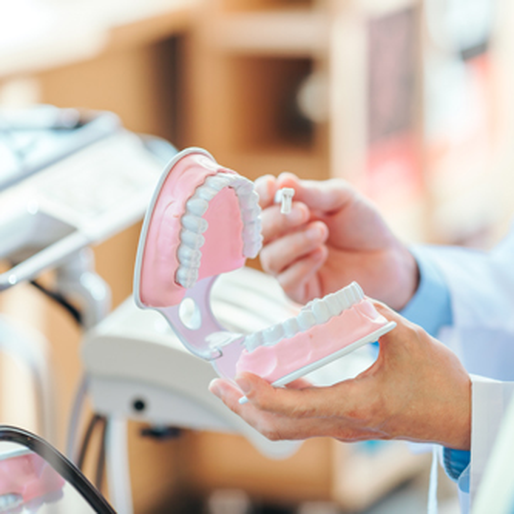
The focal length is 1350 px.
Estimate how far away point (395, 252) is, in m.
1.16
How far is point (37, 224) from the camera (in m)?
1.12
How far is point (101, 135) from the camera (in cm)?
126.9
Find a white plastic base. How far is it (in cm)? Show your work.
Position in the image: (331, 357)
Edge pixels: (240, 402), (395, 324)
Apparent size = sqrt((395 - 240)^2 + (402 - 324)^2) = 174 px
True size ≈ 11.0 cm
Distance from the camera = focal length * true size / apparent size = 1350 * 11.0 / 174 = 85.3 cm
